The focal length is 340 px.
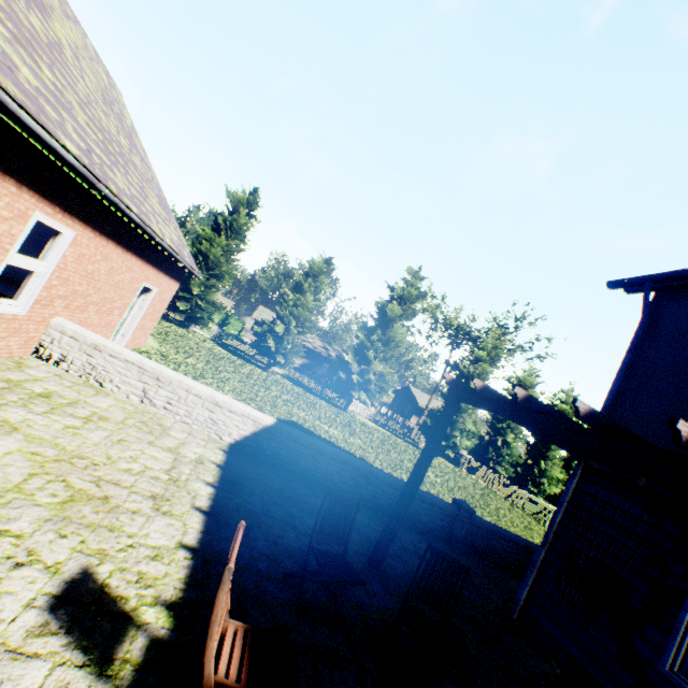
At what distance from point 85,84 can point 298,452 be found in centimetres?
891

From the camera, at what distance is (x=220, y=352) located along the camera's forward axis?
24.2 m

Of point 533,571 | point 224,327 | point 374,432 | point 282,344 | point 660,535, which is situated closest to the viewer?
point 660,535

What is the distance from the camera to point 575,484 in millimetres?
6387

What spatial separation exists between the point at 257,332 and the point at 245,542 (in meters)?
23.7

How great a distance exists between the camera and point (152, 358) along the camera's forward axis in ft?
36.8

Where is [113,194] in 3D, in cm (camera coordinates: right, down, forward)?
(-391, -255, 584)

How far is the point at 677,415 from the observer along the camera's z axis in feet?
18.0

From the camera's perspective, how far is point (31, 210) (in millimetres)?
4738

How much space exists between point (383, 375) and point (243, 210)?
54.7 ft

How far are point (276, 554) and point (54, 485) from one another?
258 cm

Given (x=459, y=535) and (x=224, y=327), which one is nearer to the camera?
(x=459, y=535)

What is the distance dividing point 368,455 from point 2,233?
12.5 metres

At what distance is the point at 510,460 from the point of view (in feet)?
104

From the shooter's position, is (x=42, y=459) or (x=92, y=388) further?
(x=92, y=388)

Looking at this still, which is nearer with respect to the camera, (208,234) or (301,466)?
(301,466)

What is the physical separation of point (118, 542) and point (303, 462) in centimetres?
462

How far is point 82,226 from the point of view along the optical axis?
5898mm

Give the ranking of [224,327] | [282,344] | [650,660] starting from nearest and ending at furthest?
[650,660]
[282,344]
[224,327]

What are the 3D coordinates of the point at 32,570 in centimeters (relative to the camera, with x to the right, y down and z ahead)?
(-234, 170, 259)

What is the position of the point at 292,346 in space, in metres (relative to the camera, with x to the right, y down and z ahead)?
(-4.01, 0.21, 27.03)

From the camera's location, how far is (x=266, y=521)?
4980mm

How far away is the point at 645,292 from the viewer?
667 centimetres
